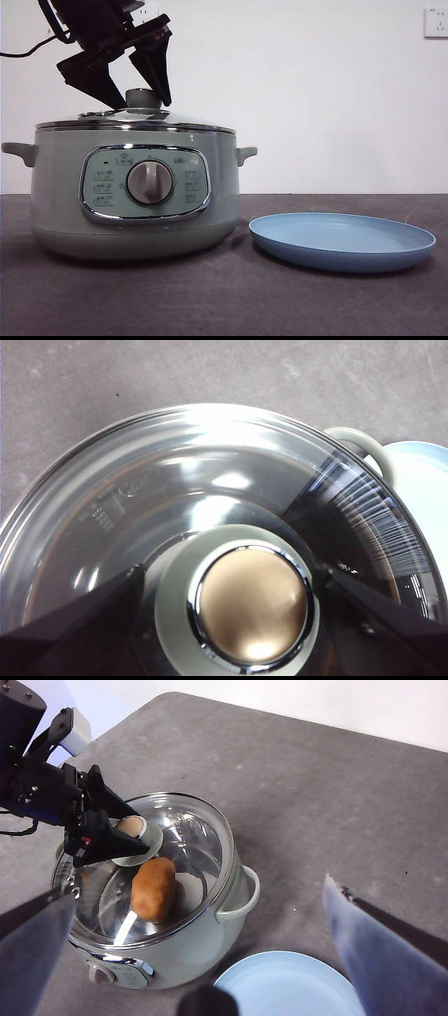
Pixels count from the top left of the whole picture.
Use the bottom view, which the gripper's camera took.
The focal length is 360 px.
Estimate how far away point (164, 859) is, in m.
0.507
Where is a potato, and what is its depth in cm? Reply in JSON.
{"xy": [154, 888], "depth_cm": 46.7}
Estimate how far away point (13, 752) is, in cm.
31.9
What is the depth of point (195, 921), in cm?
39.3
